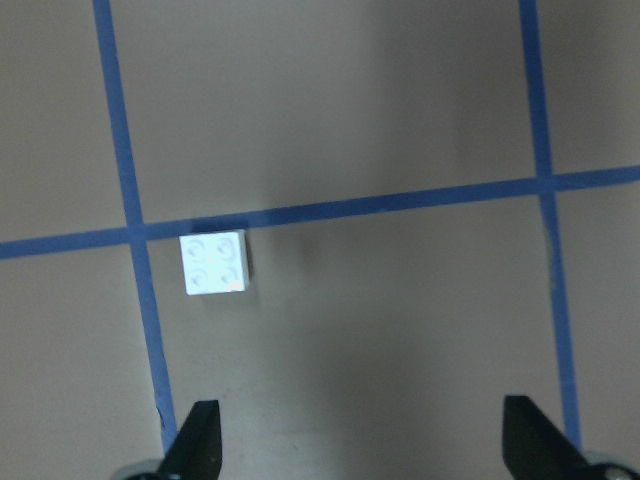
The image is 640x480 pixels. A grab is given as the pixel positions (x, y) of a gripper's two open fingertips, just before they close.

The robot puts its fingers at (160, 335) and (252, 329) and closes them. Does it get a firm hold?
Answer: No

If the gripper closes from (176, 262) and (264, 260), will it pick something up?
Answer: Yes

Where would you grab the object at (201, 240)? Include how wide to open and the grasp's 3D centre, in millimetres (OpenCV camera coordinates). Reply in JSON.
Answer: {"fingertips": [[173, 265], [266, 254]], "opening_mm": 54, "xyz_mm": [-59, 10, 268]}

